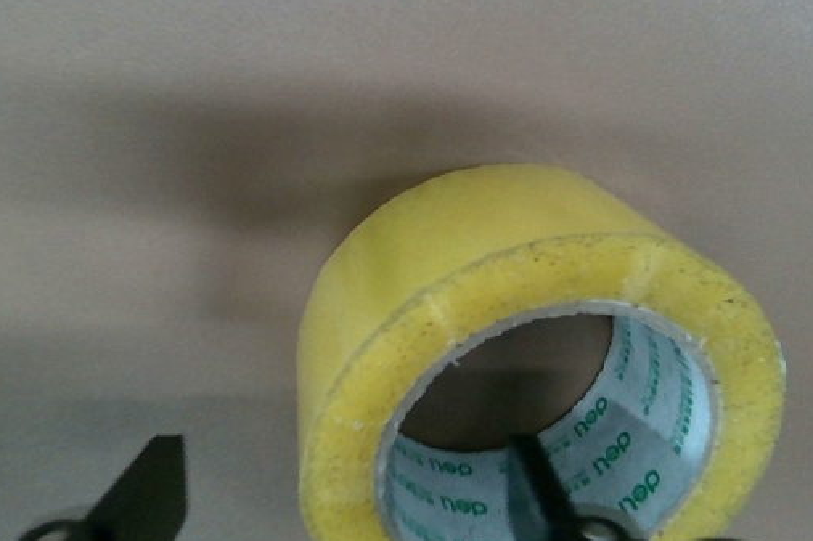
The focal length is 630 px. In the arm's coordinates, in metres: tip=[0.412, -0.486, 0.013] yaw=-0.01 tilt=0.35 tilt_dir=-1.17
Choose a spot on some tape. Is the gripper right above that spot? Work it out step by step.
Tape: at (486, 230)
Where the gripper would land: (346, 455)
Error right in the image: about 0.029 m
Error up in the image: about 0.070 m
Image right, in the arm's axes = (cos(yaw), sin(yaw)) = (cos(-0.01), sin(-0.01)) = (1.000, -0.010)
Image up, in the arm's axes = (-sin(yaw), cos(yaw)) = (0.010, 1.000)
Move = error right * image right + error up * image up = 0.029 * (1.000, -0.010) + 0.070 * (0.010, 1.000) = (0.030, 0.070) m
Target = tip + move = (0.412, -0.486) + (0.030, 0.070) = (0.442, -0.416) m
Length of the move = sqrt(0.030^2 + 0.070^2) = 0.076 m
Lined up (within 0.02 m)? 0.076 >= 0.02, so no
